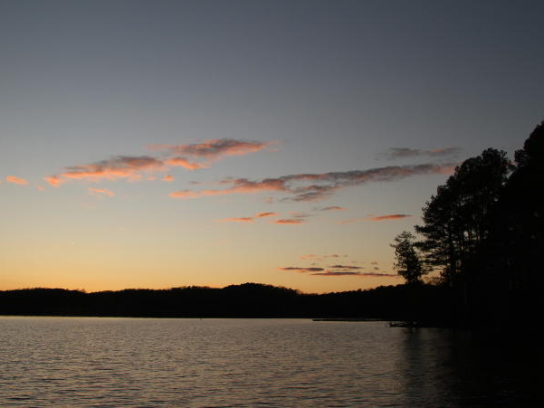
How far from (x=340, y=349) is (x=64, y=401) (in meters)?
41.8

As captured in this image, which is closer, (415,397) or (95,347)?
(415,397)

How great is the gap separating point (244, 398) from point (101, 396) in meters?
8.74

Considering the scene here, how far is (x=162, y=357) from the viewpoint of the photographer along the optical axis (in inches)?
2204

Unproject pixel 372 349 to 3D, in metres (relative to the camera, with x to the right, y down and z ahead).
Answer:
(12.45, 18.07, 61.82)

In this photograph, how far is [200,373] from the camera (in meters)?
41.7

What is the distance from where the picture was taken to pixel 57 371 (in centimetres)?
4307

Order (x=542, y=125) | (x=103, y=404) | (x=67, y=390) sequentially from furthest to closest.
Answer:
(x=542, y=125) → (x=67, y=390) → (x=103, y=404)

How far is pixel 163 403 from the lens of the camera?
28.0m

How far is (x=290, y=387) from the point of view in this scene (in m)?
32.8

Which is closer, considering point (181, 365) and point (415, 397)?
point (415, 397)

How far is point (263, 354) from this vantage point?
59647mm

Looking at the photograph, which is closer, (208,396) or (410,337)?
(208,396)

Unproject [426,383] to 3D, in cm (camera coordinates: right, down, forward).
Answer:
(1020, 1182, 3291)

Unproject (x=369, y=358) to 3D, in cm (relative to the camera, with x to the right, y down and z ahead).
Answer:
(996, 1577, 5081)

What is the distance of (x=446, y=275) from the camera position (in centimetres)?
7736

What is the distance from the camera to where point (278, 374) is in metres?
40.2

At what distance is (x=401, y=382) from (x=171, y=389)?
1545cm

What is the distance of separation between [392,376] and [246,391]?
11547 millimetres

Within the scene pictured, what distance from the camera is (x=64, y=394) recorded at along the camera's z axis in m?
30.8

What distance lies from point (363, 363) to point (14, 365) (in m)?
33.3

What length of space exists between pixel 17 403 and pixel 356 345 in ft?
169

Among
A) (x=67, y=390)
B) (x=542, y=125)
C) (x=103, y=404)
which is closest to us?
(x=103, y=404)
